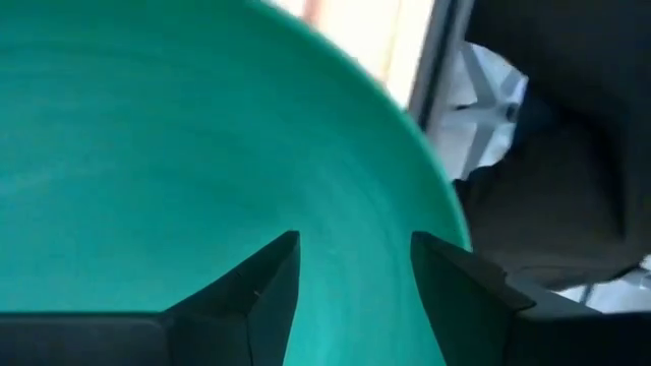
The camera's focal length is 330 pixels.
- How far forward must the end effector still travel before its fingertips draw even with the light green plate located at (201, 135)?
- 0.036 m
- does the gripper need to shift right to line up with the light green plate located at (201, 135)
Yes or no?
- no
